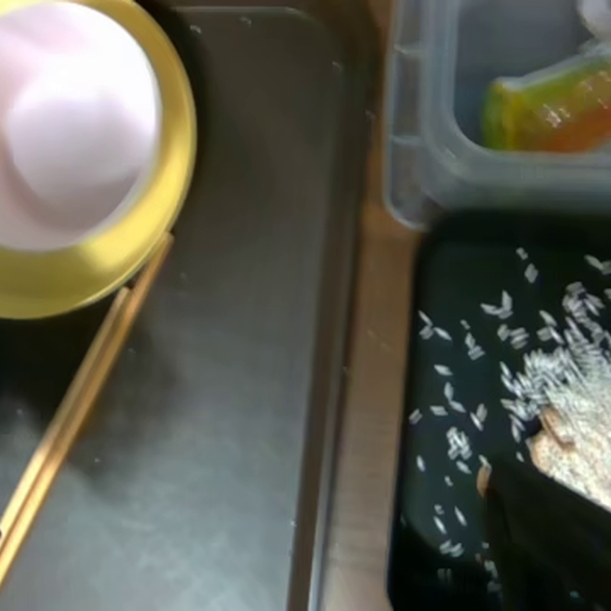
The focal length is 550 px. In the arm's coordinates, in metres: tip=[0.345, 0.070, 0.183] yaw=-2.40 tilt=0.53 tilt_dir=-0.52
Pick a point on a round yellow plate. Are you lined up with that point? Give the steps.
Round yellow plate: at (5, 282)
Where the gripper would land: (292, 397)
Gap right in the picture ≈ -0.157 m
Gap up in the picture ≈ 0.060 m
Picture right, in the arm's axes = (cos(yaw), sin(yaw)) = (cos(-2.40), sin(-2.40)) = (-0.737, -0.675)
Picture up, in the arm's axes = (-sin(yaw), cos(yaw)) = (0.675, -0.737)
Move = gap right * picture right + gap up * picture up = -0.157 * (-0.737, -0.675) + 0.060 * (0.675, -0.737) = (0.156, 0.062) m
Target = tip + move = (0.345, 0.070) + (0.156, 0.062) = (0.501, 0.132) m
Length of the move = sqrt(0.156^2 + 0.062^2) = 0.168 m
Lined up (within 0.02 m)? 0.168 >= 0.02, so no
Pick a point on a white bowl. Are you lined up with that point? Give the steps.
White bowl: at (44, 107)
Where the gripper would land: (292, 397)
Gap right in the picture ≈ -0.133 m
Gap up in the picture ≈ 0.155 m
Picture right, in the arm's axes = (cos(yaw), sin(yaw)) = (cos(-2.40), sin(-2.40)) = (-0.737, -0.675)
Picture up, in the arm's axes = (-sin(yaw), cos(yaw)) = (0.675, -0.737)
Move = gap right * picture right + gap up * picture up = -0.133 * (-0.737, -0.675) + 0.155 * (0.675, -0.737) = (0.203, -0.024) m
Target = tip + move = (0.345, 0.070) + (0.203, -0.024) = (0.548, 0.046) m
Length of the move = sqrt(0.203^2 + (-0.024)^2) = 0.204 m
Lined up (within 0.02 m)? 0.204 >= 0.02, so no
